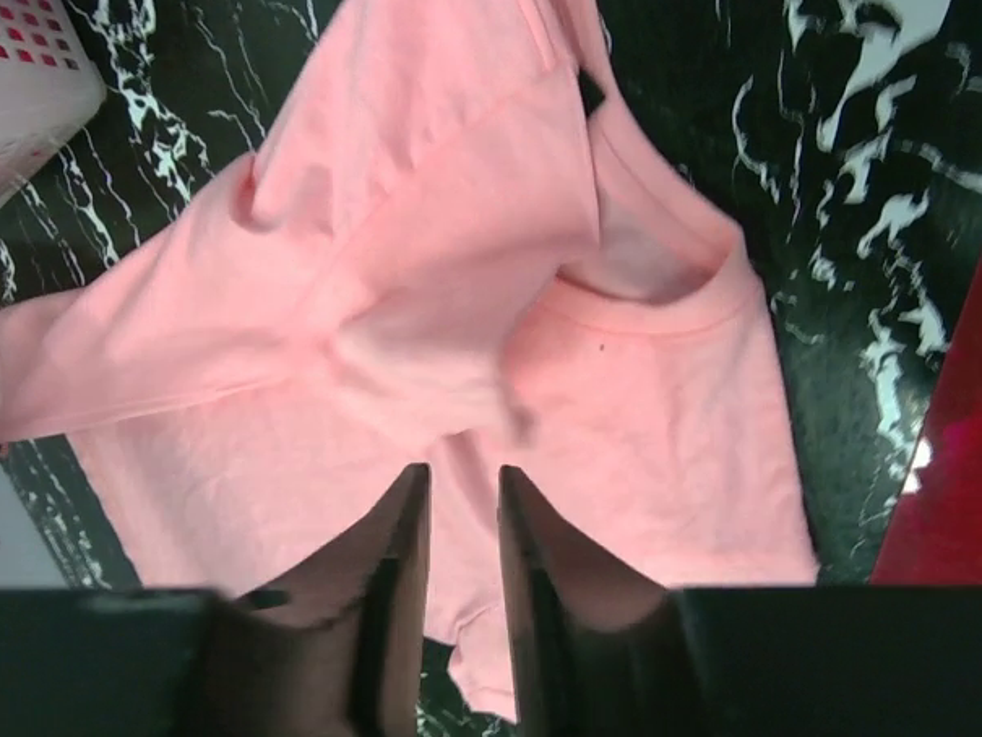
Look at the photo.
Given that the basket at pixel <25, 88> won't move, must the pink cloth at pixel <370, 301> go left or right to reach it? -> left
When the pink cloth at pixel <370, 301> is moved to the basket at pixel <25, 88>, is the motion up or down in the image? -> up
